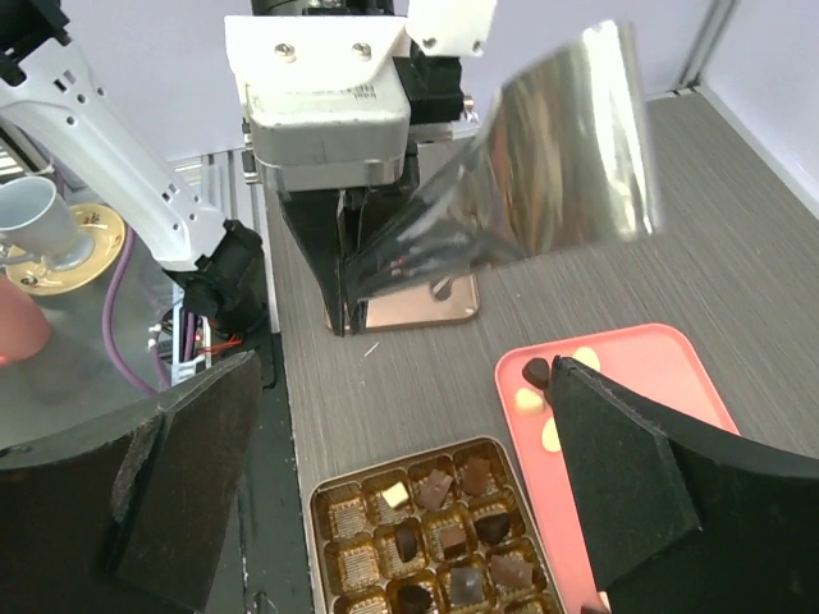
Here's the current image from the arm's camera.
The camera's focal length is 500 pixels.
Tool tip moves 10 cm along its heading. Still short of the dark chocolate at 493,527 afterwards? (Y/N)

N

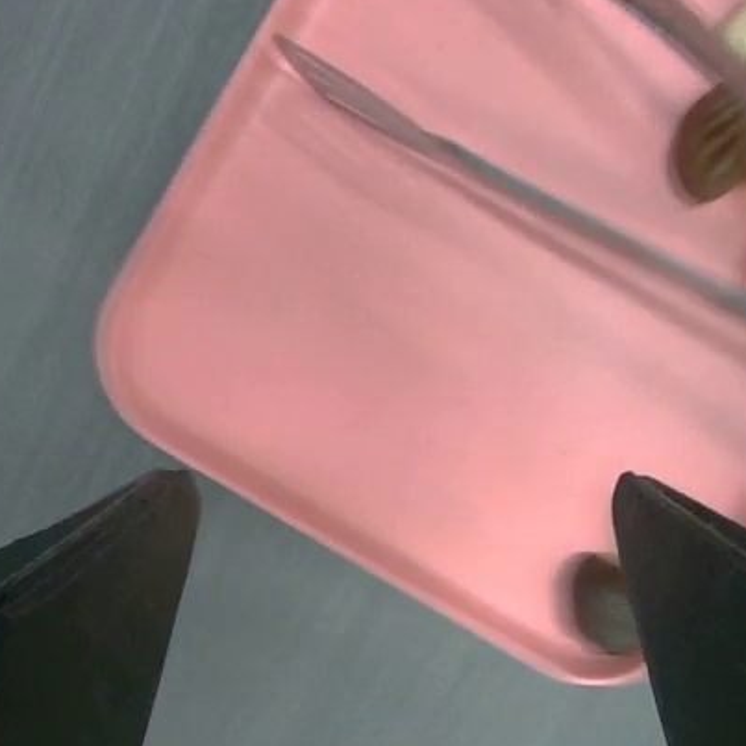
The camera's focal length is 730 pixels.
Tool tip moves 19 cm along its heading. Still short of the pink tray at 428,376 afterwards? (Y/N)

N

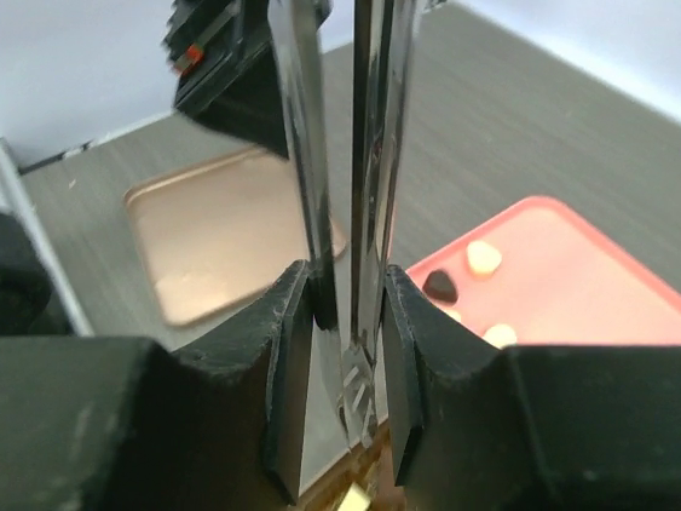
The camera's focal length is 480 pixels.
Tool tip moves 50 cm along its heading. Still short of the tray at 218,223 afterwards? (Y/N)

N

